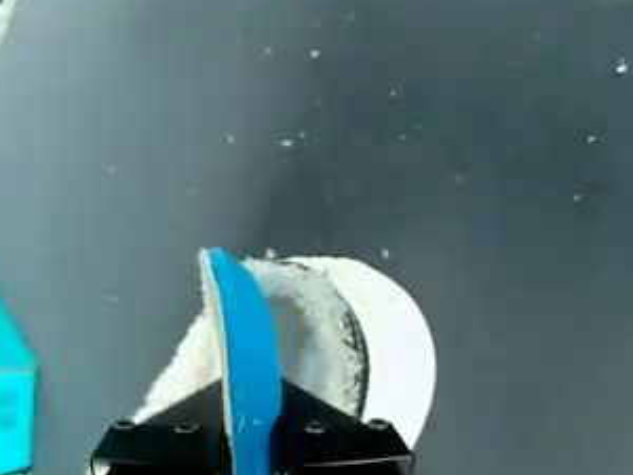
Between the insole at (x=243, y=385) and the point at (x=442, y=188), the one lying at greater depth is the point at (x=442, y=188).
